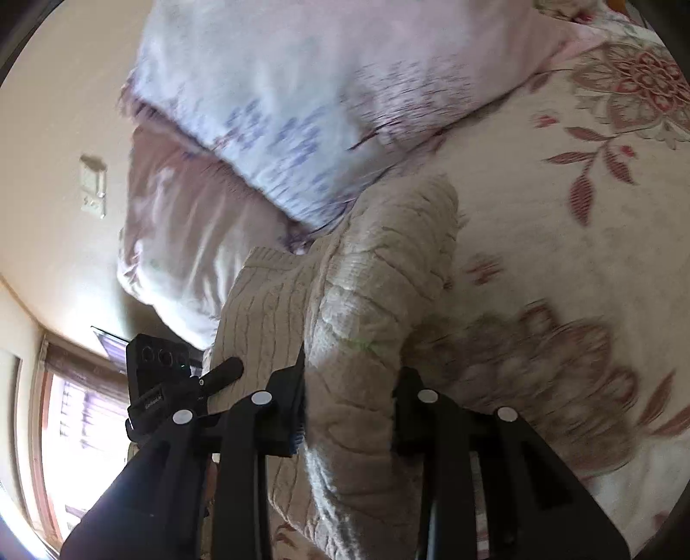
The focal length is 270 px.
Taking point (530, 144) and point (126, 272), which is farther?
point (126, 272)

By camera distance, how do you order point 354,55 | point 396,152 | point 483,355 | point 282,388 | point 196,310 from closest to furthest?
point 282,388 → point 483,355 → point 354,55 → point 396,152 → point 196,310

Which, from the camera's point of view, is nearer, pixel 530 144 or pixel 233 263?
pixel 530 144

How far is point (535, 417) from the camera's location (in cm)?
9.9

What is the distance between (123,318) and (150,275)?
2.134ft

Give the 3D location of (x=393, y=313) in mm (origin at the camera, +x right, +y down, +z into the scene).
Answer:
(15, 10, 80)

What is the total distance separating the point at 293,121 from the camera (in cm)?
22.4

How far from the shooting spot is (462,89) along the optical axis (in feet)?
0.570

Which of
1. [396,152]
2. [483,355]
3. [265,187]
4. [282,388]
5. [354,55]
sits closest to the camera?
[282,388]

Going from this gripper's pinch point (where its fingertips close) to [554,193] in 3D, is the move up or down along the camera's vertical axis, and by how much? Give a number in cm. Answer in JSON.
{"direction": "up", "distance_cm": 9.4}

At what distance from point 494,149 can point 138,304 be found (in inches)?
44.62

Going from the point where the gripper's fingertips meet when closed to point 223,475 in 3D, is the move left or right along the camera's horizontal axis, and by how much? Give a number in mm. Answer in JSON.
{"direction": "left", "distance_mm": 29}

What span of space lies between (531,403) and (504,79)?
0.258 metres

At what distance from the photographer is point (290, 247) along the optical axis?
0.377 meters

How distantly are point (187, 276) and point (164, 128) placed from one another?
0.809ft

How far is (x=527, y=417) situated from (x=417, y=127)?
0.831 ft

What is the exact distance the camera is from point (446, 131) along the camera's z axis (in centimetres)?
23.1

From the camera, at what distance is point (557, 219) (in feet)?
0.408

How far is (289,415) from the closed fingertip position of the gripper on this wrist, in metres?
0.059

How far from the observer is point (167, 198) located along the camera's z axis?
12.59 inches

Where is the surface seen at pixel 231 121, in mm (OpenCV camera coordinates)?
(-124, -174, 235)

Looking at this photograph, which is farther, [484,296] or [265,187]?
[265,187]

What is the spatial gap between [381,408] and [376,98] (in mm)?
237

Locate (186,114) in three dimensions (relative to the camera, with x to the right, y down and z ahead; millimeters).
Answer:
(-193, -203, 237)

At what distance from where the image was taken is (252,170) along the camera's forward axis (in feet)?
0.964

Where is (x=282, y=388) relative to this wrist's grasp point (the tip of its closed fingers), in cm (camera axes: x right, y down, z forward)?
(-2.2, 0.1, -4.5)

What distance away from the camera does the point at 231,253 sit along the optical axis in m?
0.371
